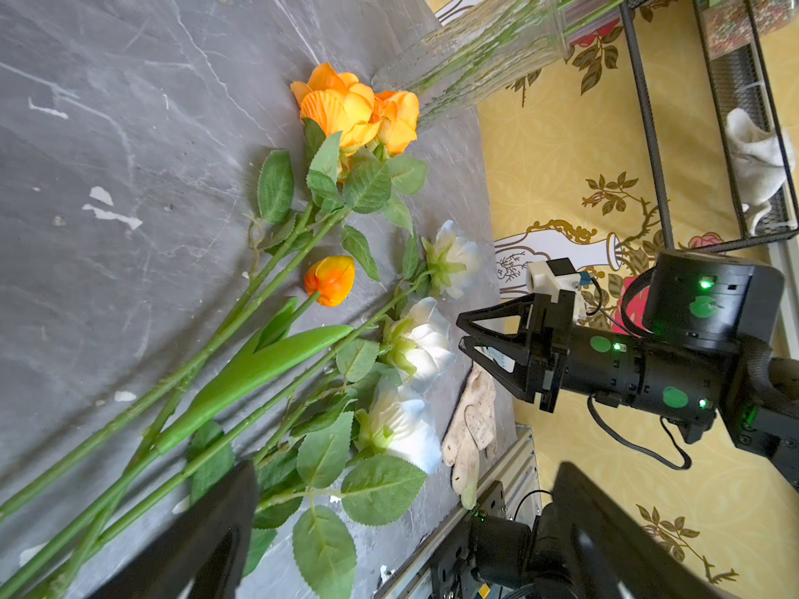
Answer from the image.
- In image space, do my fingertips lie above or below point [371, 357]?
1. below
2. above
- 1. below
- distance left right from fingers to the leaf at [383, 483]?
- left by 1.2 centimetres
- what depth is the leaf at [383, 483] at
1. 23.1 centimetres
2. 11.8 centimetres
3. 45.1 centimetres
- 1. 23.1 centimetres
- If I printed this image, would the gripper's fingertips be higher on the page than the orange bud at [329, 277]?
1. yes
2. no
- 2. no
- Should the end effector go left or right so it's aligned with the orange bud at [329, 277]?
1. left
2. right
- 1. left
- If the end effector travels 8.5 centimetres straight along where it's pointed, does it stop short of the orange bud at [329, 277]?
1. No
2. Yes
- 2. Yes
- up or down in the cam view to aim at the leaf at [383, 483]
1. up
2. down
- 2. down
